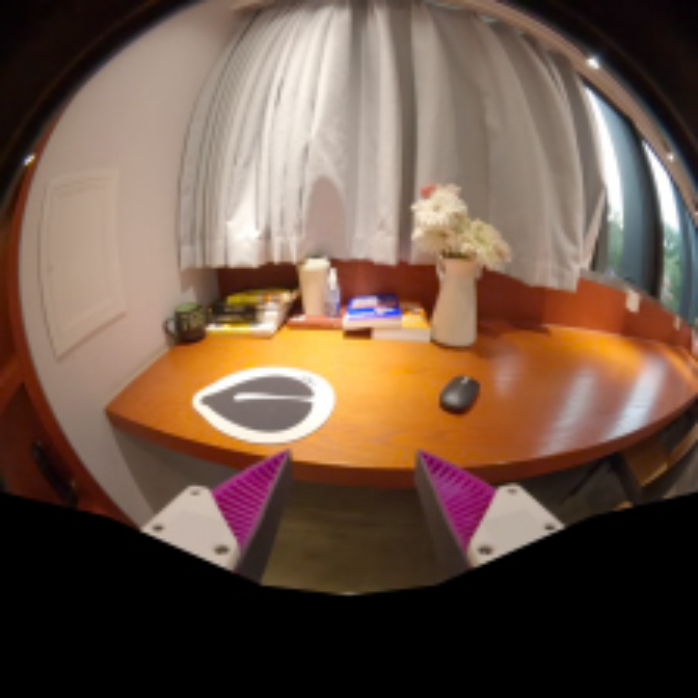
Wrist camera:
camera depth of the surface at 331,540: 88.9 centimetres
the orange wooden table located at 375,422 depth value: 41.2 centimetres
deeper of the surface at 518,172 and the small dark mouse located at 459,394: The surface at 518,172
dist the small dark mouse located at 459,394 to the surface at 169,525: 44.6 centimetres
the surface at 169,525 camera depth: 6.4 centimetres
